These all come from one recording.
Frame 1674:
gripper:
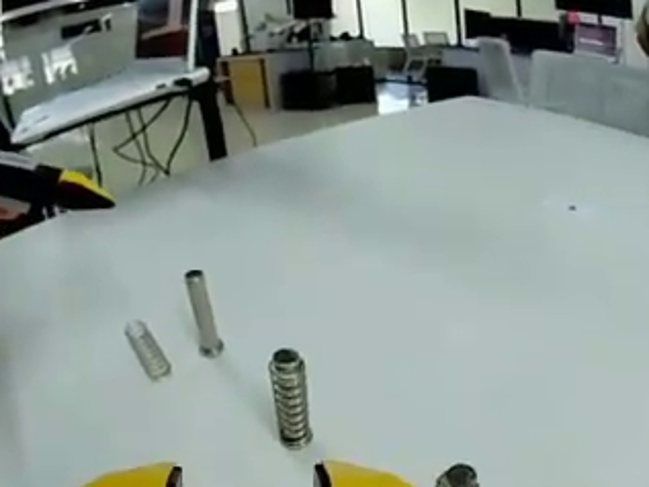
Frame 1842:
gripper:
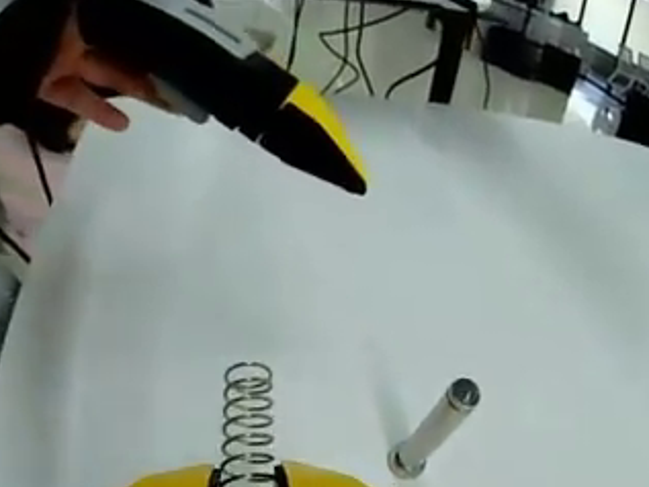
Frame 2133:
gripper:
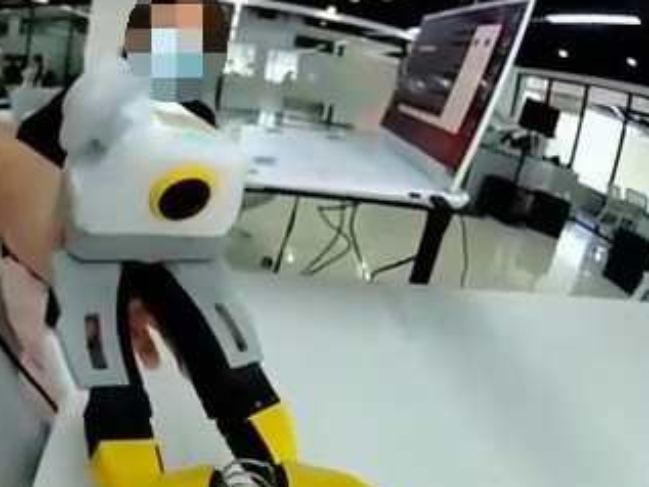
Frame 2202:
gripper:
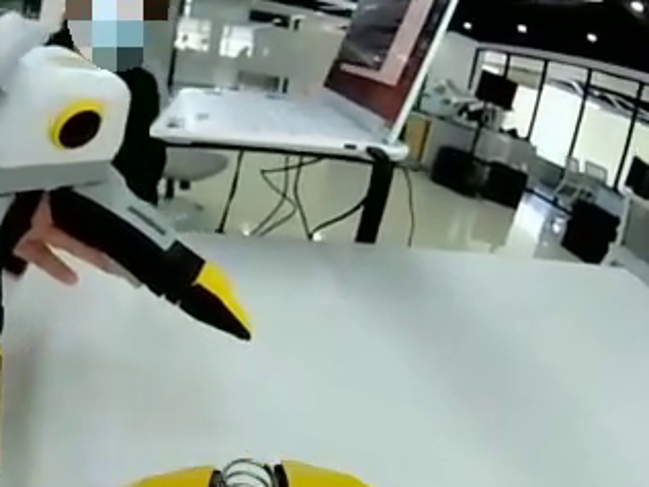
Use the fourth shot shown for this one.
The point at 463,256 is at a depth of 27 in.
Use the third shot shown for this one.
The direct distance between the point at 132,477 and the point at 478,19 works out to 24 in.
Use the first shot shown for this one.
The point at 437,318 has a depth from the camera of 12 in.
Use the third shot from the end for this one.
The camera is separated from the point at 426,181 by 14 in.
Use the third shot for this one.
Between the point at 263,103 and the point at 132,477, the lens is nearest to the point at 132,477.
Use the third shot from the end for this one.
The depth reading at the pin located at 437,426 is 6 in.
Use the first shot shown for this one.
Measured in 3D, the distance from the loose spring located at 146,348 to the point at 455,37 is 238 in.
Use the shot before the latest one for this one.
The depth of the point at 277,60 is 212 in.
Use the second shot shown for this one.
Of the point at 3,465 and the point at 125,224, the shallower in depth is the point at 3,465.
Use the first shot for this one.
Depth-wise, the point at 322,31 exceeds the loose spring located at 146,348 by 200 in.
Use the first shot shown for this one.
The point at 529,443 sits 8 in from the camera.
